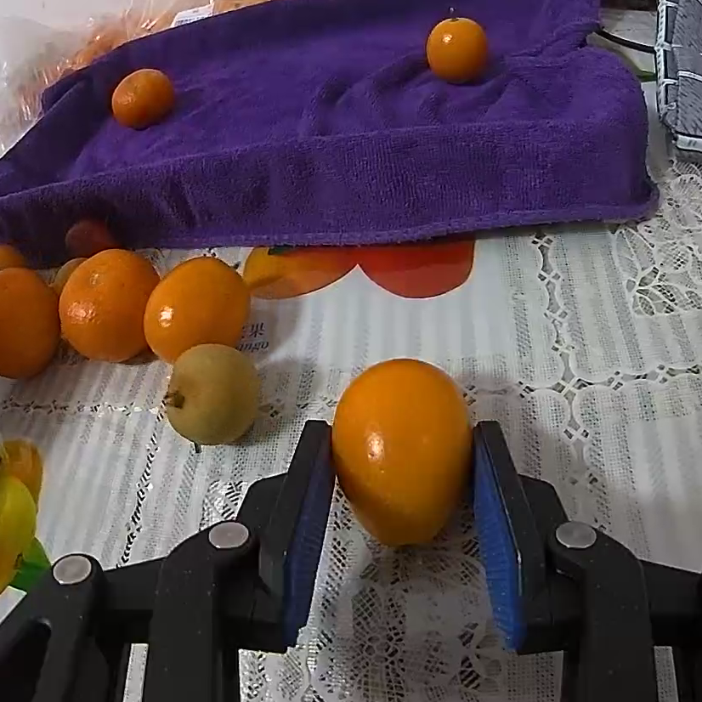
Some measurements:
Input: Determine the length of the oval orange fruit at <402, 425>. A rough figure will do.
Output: 41 mm.
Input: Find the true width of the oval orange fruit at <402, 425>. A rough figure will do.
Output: I'd put it at 29 mm.
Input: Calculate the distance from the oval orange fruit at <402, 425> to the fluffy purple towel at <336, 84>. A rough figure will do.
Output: 214 mm or so.
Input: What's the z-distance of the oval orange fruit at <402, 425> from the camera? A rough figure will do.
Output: It's roughly 103 mm from the lens.
